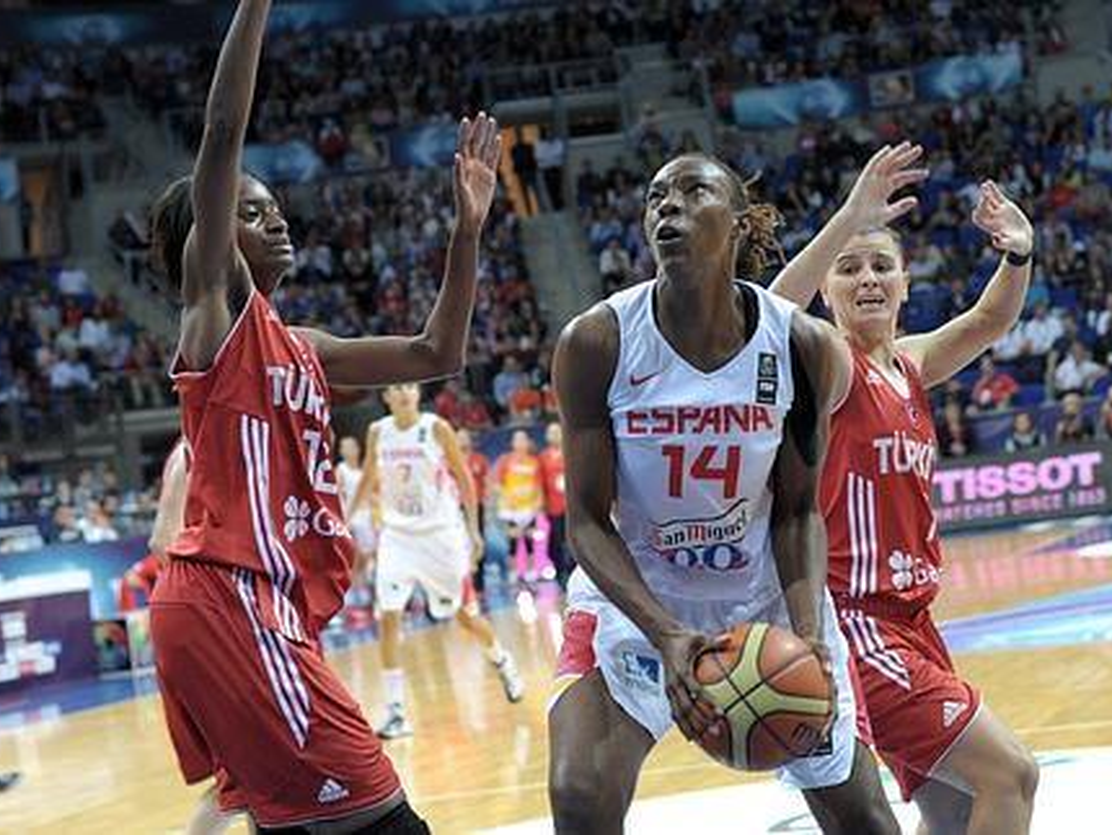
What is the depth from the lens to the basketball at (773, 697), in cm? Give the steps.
Opposite edges: (764, 623), (764, 771)
True size across the view ≈ 28.1 cm
Apparent size = 771 − 623 = 148 px
Focal length ≈ 2040 px
Distance = focal length × true size / apparent size = 2040 × 28.1 / 148 = 387.3 cm
